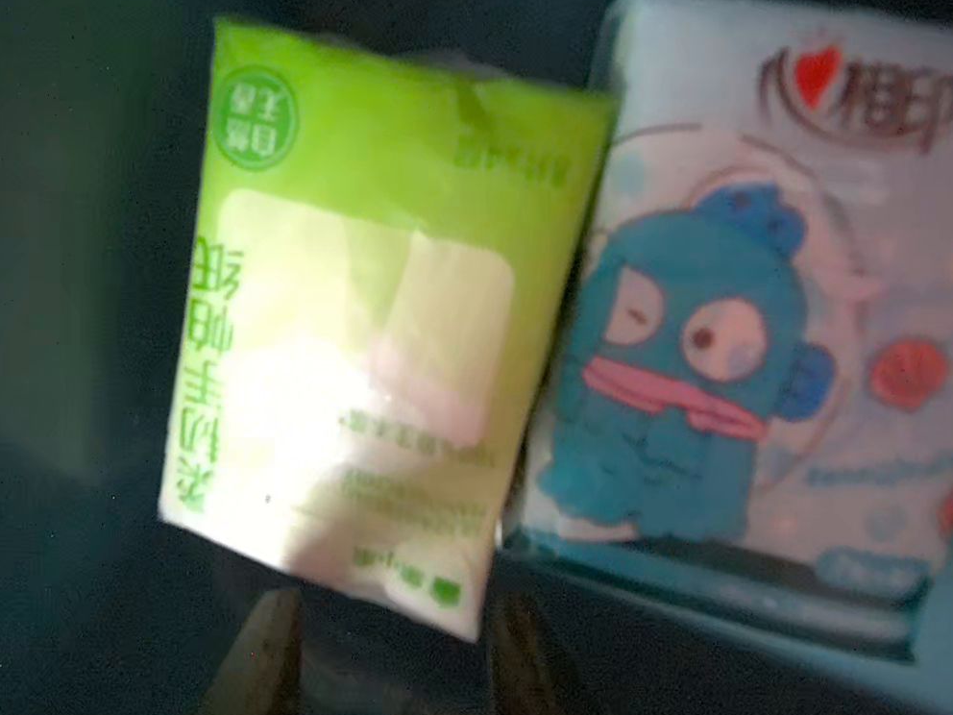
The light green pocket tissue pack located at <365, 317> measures 4.9 centimetres across.
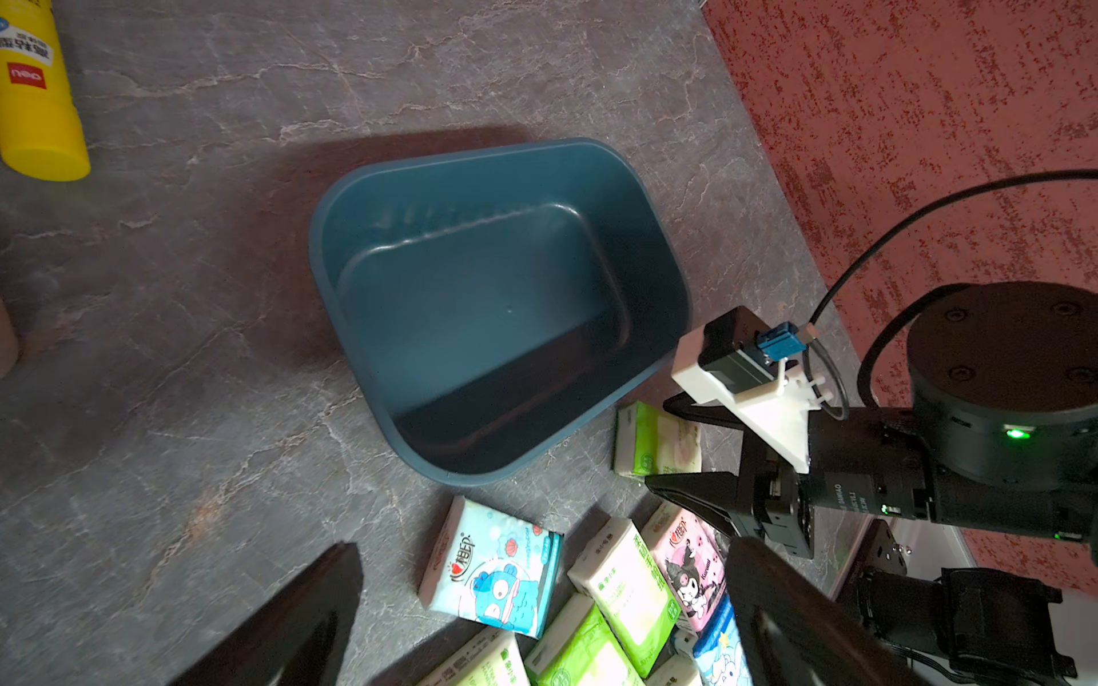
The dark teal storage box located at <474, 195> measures 16.4 centimetres across.
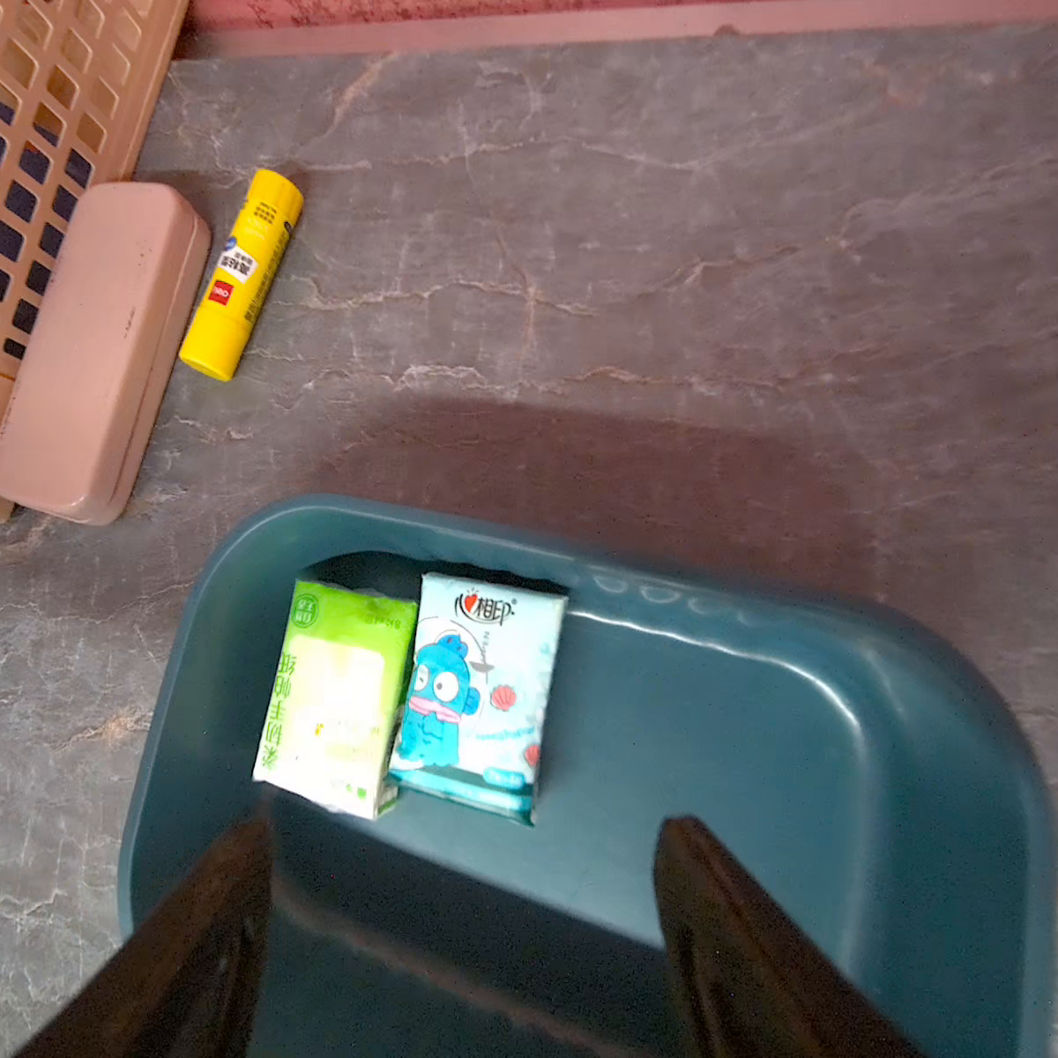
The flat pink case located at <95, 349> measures 7.1 centimetres across.
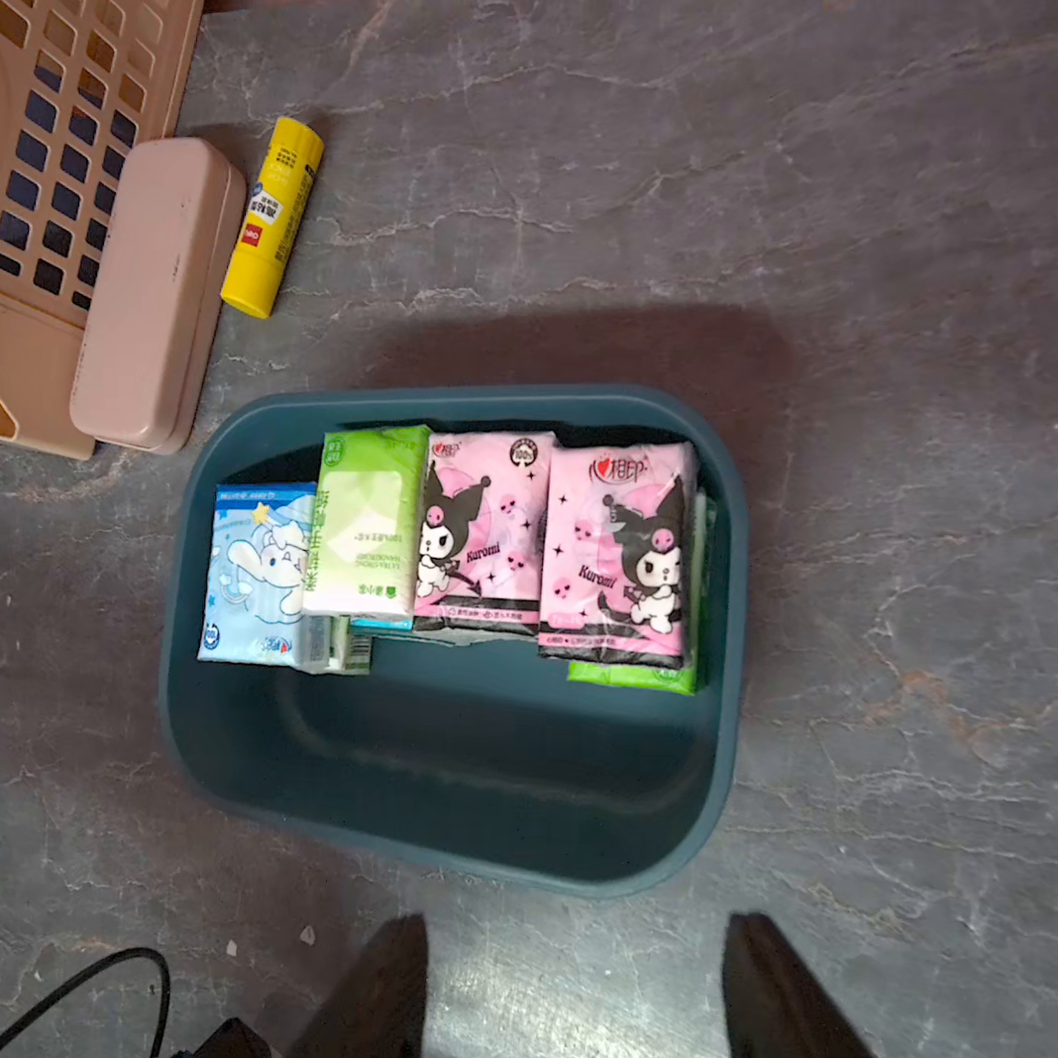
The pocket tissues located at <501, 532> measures 4.9 centimetres across.
